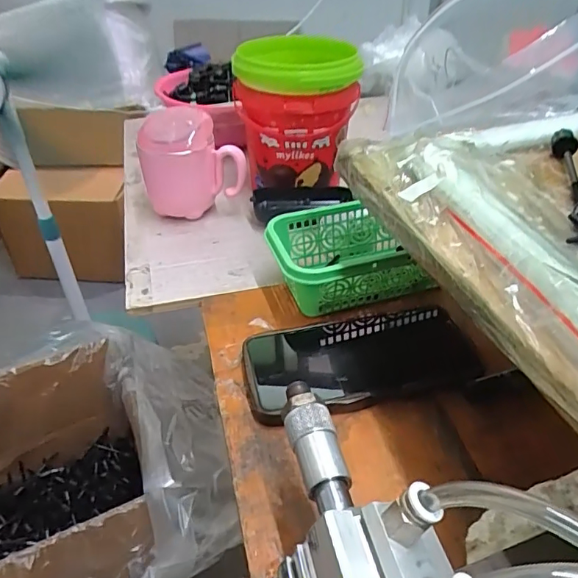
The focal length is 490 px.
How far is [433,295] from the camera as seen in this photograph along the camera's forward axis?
0.418 meters

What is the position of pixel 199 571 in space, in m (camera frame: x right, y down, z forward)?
(-0.098, 0.309, 0.540)

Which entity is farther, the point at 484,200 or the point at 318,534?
the point at 484,200

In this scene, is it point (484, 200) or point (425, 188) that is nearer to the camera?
point (484, 200)

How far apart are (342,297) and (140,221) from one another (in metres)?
0.268

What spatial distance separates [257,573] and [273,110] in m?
0.389

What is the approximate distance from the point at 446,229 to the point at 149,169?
1.173 ft

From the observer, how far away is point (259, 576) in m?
0.255

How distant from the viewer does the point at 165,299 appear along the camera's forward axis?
43.6 centimetres

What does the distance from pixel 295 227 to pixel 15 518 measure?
2.233ft

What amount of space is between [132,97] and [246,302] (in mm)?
1270

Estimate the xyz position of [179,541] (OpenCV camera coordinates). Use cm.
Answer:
(-11.8, 27.1, 52.8)

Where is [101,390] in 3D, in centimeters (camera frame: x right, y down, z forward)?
(-30.7, 16.6, 80.7)

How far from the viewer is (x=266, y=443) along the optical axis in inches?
12.53

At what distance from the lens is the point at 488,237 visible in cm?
24.1

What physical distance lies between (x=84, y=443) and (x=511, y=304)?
2.783ft

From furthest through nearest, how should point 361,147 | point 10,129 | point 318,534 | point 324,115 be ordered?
1. point 10,129
2. point 324,115
3. point 361,147
4. point 318,534

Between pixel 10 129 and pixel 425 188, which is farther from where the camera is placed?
pixel 10 129

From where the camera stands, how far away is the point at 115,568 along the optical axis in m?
0.571

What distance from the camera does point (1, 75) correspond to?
82.3 centimetres

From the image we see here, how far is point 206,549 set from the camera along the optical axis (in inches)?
21.27

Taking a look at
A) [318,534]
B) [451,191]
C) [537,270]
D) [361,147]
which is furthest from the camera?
[361,147]

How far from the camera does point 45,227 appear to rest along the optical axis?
1.120m
